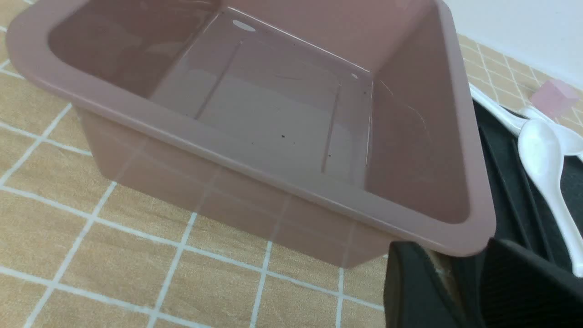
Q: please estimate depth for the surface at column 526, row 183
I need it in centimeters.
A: 37.9
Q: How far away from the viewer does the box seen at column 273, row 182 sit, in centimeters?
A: 15.9
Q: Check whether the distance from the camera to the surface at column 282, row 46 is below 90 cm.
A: yes
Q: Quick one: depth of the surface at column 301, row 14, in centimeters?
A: 39.1
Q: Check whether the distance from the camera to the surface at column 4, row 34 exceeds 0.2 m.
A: yes
